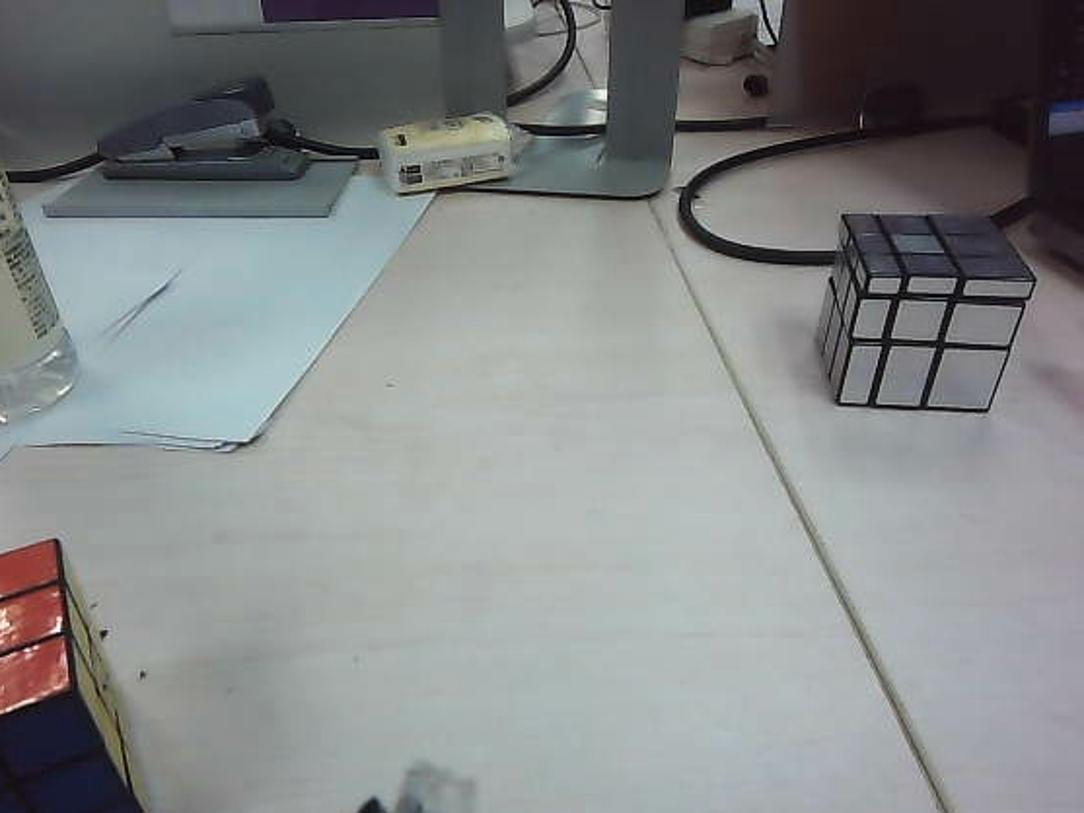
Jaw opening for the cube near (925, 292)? 7.2 centimeters
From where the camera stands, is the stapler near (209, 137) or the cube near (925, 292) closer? the cube
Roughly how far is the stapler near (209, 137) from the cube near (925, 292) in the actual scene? 44.1 centimeters
